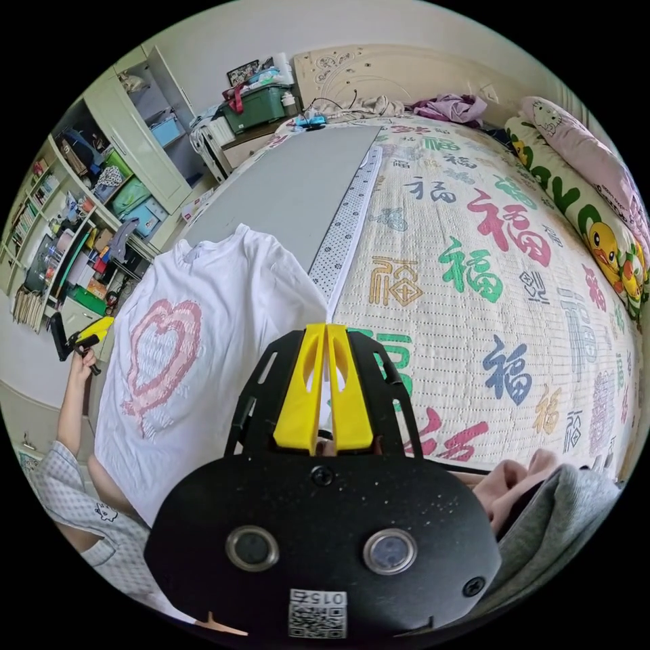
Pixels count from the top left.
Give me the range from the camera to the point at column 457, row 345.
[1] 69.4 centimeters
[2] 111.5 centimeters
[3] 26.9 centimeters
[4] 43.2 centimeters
[3]
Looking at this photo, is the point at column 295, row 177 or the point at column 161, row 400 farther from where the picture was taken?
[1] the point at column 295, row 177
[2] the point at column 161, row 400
[1]
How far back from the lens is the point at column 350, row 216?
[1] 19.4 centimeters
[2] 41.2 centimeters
[2]
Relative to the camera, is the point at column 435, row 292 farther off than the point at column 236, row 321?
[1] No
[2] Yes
[1]
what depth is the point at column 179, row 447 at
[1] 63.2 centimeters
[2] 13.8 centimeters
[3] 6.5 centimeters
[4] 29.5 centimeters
[4]
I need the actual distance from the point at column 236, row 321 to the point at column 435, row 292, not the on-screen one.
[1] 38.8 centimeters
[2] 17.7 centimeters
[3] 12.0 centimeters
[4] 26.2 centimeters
[1]
